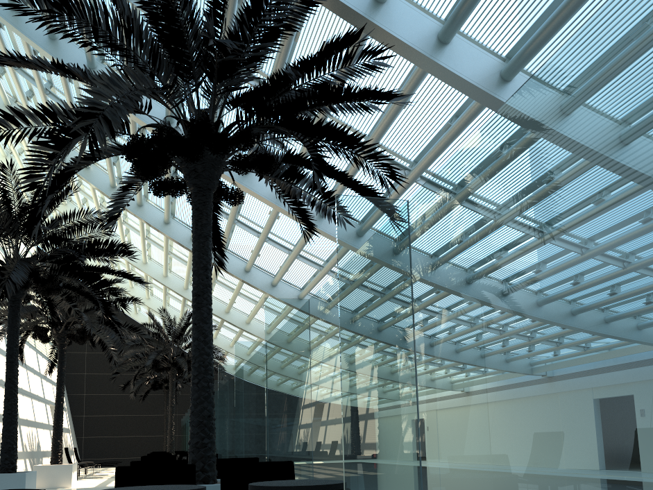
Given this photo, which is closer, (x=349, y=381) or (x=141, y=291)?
(x=349, y=381)

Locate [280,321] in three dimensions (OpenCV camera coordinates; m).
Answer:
(-0.51, 0.84, 6.63)

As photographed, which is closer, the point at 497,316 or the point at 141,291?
the point at 497,316

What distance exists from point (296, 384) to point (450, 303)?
337 centimetres

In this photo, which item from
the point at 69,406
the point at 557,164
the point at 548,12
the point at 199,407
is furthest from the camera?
the point at 69,406

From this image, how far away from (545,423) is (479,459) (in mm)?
603

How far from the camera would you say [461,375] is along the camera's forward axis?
3260 mm

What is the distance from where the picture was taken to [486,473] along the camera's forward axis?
9.55 ft

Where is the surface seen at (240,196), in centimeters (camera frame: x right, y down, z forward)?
(-112, -61, 806)

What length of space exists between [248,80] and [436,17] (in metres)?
2.90

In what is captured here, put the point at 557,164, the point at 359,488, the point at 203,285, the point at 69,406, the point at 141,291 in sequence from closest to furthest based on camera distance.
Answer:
the point at 557,164, the point at 359,488, the point at 203,285, the point at 141,291, the point at 69,406

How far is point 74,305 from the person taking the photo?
14249 millimetres

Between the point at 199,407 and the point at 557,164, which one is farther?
the point at 199,407

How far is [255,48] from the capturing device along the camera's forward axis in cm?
687

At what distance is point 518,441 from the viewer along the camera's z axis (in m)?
2.68

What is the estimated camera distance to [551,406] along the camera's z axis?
2.48 m

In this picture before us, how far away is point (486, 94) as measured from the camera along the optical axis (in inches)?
329

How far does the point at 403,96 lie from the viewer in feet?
21.5

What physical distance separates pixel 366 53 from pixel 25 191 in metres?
4.09

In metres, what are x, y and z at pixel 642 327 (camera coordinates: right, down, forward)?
(1.08, 0.28, 2.07)

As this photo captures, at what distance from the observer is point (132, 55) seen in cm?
671

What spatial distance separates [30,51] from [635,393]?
51.7 feet

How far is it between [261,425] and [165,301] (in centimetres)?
2086
